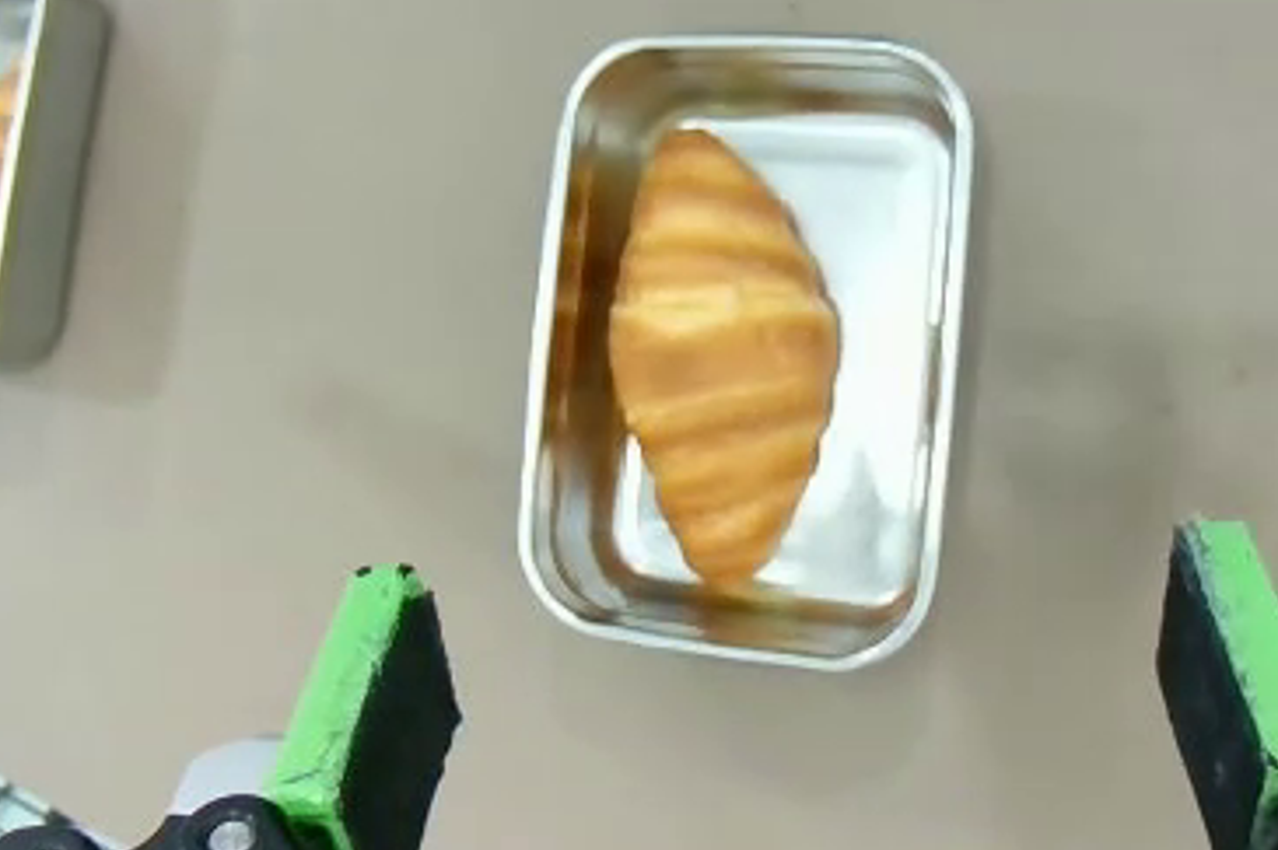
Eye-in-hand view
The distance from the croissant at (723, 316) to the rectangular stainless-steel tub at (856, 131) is 8.8 centimeters.
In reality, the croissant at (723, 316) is 7.0 centimeters wide.
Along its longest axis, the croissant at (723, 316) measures 14.1 centimeters.
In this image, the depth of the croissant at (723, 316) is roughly 37.9 centimeters.
